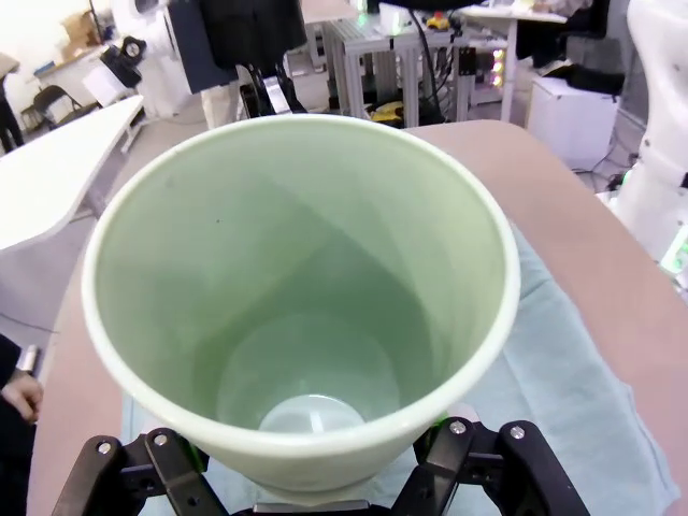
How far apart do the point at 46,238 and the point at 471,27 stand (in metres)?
2.057

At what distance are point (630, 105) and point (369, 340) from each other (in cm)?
349.0

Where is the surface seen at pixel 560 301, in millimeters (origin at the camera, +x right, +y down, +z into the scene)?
(165, 26, 253)

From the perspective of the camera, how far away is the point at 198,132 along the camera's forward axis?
9.045 feet

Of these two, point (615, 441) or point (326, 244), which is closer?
point (326, 244)

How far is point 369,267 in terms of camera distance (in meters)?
0.142

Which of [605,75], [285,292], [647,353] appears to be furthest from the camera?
[605,75]

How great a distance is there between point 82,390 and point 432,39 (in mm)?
1823

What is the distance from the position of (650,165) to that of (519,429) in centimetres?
51.6

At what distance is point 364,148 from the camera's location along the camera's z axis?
0.117 meters

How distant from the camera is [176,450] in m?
0.087

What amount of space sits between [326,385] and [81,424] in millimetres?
221

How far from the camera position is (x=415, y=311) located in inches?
5.30

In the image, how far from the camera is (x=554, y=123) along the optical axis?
1.642 metres

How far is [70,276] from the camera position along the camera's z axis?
1.734 m

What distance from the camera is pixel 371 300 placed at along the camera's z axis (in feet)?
0.493

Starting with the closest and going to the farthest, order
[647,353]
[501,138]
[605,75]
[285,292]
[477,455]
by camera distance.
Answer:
1. [477,455]
2. [285,292]
3. [647,353]
4. [501,138]
5. [605,75]

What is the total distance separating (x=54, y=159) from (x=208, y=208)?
2.796 ft

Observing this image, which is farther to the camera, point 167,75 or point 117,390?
point 167,75

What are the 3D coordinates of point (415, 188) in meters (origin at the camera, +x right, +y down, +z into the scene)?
(0.024, -0.023, 0.113)

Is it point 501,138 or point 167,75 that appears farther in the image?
point 167,75

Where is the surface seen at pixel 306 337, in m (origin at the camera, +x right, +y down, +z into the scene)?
(-0.013, 0.031, 0.171)

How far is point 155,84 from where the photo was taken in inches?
112.39
